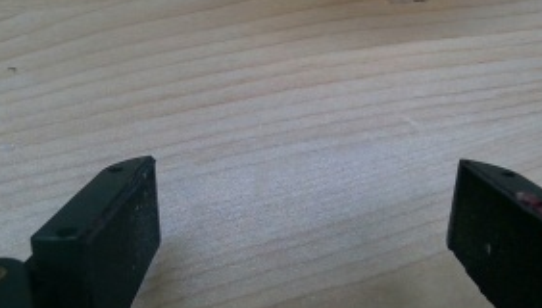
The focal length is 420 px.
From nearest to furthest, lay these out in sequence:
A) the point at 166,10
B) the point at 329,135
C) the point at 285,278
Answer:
the point at 285,278 → the point at 329,135 → the point at 166,10

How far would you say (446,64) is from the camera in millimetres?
157

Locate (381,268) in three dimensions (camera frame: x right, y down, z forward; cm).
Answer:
(3.0, 3.1, 11.4)

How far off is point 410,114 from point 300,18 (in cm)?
5.6

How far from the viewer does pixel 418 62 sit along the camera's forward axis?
15.6cm

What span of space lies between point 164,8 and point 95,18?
2.5cm

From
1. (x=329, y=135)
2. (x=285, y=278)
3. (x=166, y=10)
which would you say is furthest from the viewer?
(x=166, y=10)

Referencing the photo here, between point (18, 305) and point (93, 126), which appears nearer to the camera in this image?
point (18, 305)

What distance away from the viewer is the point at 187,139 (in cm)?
12.8

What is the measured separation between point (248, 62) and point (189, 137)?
0.121ft

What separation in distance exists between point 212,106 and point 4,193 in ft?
0.21

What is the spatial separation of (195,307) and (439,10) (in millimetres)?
148

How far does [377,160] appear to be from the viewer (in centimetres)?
13.2

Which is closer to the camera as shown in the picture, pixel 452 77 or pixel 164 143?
pixel 164 143

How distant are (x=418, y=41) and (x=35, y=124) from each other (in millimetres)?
137

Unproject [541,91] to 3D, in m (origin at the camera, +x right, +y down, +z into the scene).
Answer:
(0.100, -0.023, 0.155)

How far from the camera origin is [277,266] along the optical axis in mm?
112

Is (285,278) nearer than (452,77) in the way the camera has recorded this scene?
Yes

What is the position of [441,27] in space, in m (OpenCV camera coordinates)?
(0.067, -0.050, 0.167)

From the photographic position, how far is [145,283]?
0.346 ft

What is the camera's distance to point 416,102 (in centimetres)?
14.6

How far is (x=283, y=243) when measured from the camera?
0.12m

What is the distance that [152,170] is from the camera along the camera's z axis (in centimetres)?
9.2
